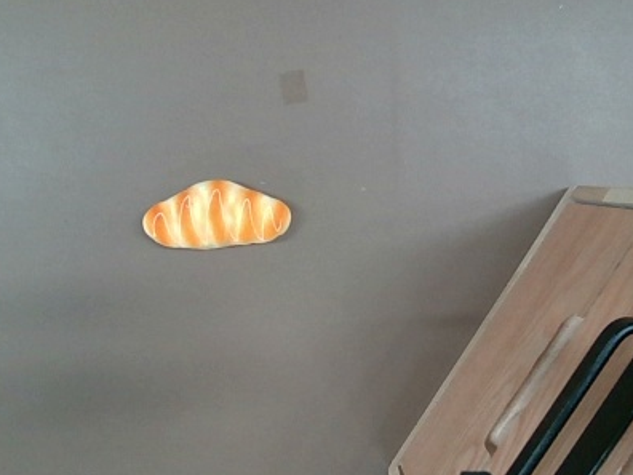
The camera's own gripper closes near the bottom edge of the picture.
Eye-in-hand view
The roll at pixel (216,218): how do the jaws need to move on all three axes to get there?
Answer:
To get to the roll at pixel (216,218): 80 millimeters left, 19 millimeters up and 418 millimeters forward.
